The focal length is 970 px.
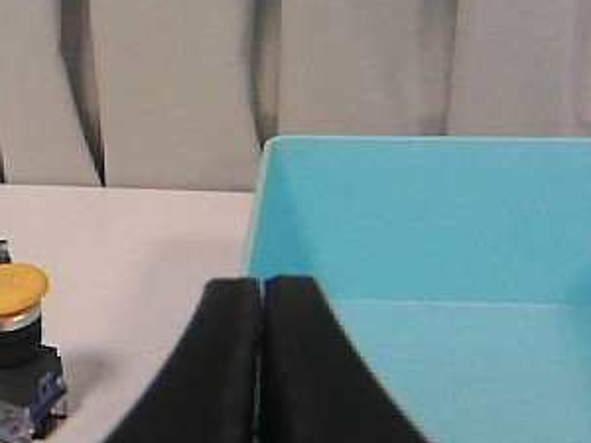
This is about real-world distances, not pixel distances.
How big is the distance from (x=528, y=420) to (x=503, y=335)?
0.068 meters

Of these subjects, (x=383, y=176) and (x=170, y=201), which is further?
(x=170, y=201)

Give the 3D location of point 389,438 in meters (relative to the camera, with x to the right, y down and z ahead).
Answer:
(0.007, 0.017, 0.079)

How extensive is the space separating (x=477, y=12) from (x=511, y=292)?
7.13 inches

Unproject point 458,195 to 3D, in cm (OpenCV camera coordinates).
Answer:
(8.9, -1.4, 53.8)

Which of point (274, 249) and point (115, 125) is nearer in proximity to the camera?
point (274, 249)

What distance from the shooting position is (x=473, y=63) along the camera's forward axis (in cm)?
63.7

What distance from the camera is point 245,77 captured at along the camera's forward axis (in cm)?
66.2

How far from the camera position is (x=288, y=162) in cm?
53.9

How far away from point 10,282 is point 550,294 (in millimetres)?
297

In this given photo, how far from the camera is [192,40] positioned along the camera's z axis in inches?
25.34

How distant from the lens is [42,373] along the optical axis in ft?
1.499

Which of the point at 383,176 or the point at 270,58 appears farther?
the point at 270,58

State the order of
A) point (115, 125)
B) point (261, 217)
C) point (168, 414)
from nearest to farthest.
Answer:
point (168, 414) → point (261, 217) → point (115, 125)

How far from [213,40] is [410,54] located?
5.26 inches

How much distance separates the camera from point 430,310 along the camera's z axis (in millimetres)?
563

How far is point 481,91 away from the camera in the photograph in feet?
2.125

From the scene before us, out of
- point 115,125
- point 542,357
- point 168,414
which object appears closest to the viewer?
point 168,414

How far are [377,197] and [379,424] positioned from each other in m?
0.465

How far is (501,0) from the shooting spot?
60.9 centimetres

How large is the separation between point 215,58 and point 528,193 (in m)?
0.235

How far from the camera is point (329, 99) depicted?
66.0 centimetres

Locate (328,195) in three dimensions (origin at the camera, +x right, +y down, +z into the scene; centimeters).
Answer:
(1.8, -1.4, 54.5)
